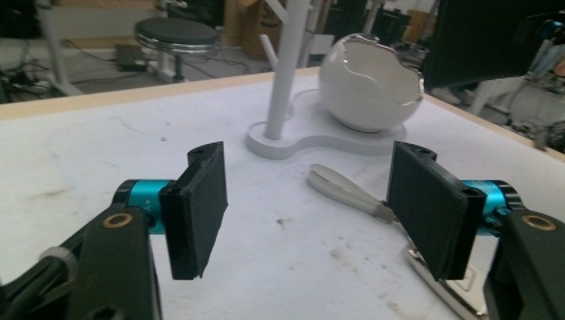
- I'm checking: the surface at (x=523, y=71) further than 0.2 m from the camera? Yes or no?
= yes
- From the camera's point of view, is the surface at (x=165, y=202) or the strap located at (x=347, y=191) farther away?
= strap located at (x=347, y=191)
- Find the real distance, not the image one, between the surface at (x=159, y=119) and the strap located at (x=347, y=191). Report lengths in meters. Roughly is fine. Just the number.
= 0.22
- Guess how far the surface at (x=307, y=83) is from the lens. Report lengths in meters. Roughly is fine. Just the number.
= 0.53
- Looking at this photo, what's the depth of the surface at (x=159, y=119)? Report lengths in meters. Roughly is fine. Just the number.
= 0.33
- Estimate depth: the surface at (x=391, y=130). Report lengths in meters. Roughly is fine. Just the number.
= 0.40
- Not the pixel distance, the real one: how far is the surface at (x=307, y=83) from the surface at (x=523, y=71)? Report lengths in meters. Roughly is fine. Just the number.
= 0.31
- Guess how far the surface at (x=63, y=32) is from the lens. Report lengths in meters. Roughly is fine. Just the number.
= 1.42
